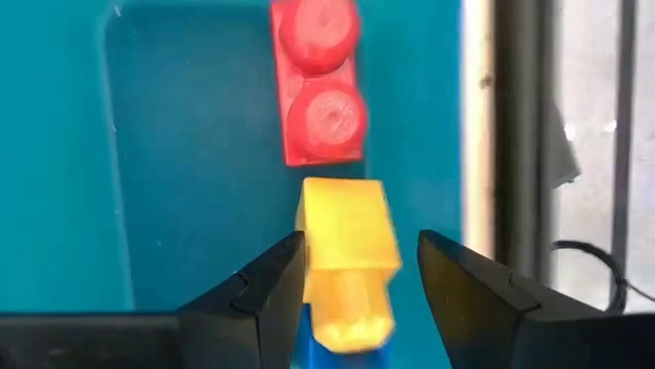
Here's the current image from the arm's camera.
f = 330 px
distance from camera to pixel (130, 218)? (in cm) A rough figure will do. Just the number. 14
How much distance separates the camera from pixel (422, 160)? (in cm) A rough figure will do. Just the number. 16
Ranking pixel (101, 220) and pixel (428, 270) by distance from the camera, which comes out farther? pixel (101, 220)
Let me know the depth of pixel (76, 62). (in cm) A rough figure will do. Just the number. 13
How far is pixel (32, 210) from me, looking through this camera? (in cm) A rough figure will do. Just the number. 13
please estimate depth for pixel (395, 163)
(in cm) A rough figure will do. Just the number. 15
